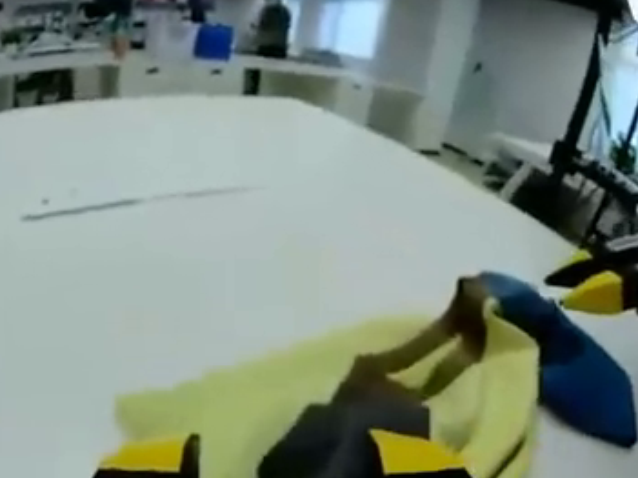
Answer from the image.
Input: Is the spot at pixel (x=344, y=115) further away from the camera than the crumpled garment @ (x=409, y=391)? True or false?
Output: true
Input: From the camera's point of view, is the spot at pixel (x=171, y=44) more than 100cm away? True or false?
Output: true
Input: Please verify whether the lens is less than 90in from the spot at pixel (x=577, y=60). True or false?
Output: false
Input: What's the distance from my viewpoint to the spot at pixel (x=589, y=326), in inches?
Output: 13.8in.
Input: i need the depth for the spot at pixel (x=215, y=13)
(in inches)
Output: Maybe 190.1in.
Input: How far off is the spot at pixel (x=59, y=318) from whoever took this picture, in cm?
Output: 20.4cm.
